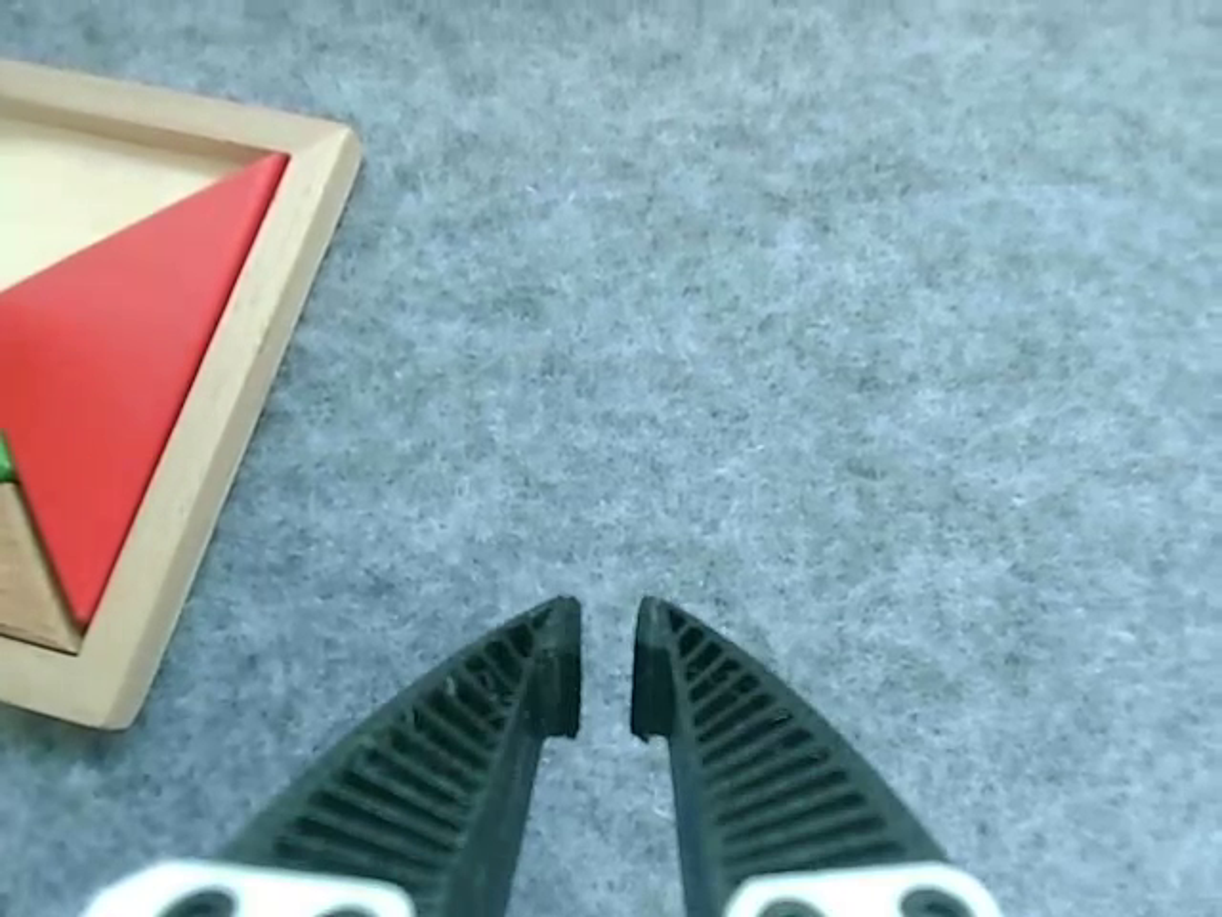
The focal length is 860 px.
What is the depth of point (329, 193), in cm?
17.2
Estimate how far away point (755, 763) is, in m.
0.094
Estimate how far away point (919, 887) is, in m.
0.075
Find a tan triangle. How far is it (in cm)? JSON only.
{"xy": [31, 602], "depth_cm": 14.8}
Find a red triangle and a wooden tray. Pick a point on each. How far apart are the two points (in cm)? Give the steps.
Red triangle: at (104, 333), depth ≈ 16.2 cm
Wooden tray: at (107, 161), depth ≈ 18.2 cm
Difference across the image ≈ 4.1 cm
Depth difference = 18.2 − 16.2 = 2.0 cm
Total distance = √(difference across the image² + depth difference²) = √(4.1² + 2.0²) = 4.6 cm
